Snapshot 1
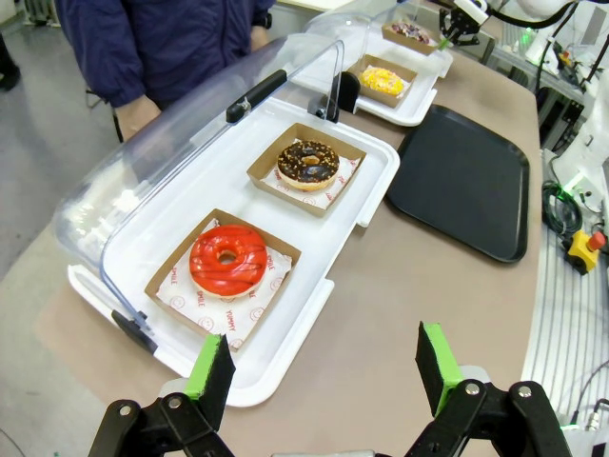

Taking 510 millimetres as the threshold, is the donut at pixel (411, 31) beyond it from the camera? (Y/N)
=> Y
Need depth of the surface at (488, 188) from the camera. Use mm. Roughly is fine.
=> The z-distance from the camera to the surface at (488, 188) is 564 millimetres.
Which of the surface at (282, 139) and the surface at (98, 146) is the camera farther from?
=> When the surface at (282, 139) and the surface at (98, 146) are compared by camera distance, the farther is the surface at (98, 146).
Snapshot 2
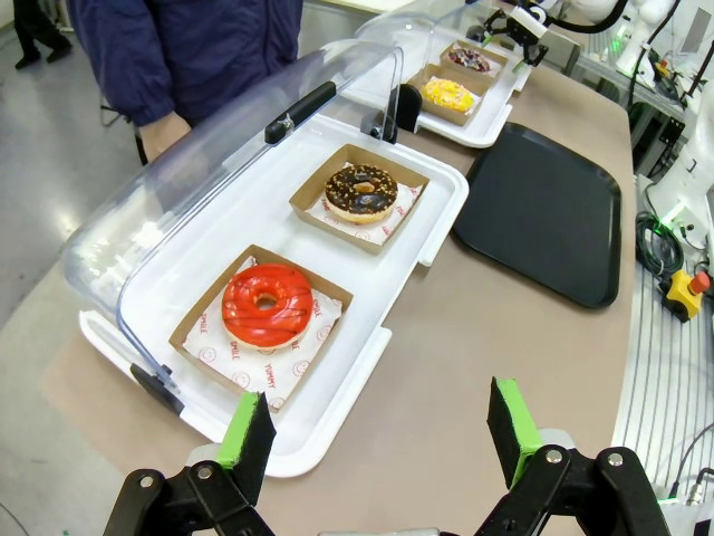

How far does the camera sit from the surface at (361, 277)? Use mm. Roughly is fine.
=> The surface at (361, 277) has a depth from the camera of 456 millimetres.
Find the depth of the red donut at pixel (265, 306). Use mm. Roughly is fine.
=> The red donut at pixel (265, 306) is at a depth of 399 millimetres.
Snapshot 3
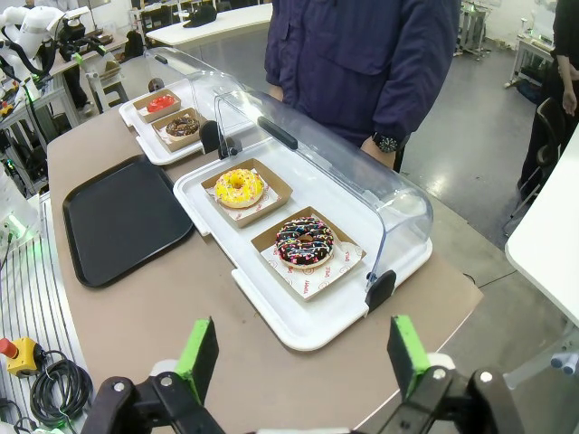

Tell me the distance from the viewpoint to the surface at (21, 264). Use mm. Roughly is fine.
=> As far as I can tell, the surface at (21, 264) is 717 millimetres from the camera.
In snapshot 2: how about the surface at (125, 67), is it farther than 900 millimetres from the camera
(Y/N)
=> N
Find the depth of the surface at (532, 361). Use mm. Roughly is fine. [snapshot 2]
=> The surface at (532, 361) is at a depth of 424 millimetres.
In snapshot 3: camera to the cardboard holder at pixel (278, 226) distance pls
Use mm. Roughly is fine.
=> The z-distance from the camera to the cardboard holder at pixel (278, 226) is 555 millimetres.
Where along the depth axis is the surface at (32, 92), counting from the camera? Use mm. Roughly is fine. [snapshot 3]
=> Relative to the camera, the surface at (32, 92) sits at a depth of 1521 millimetres.
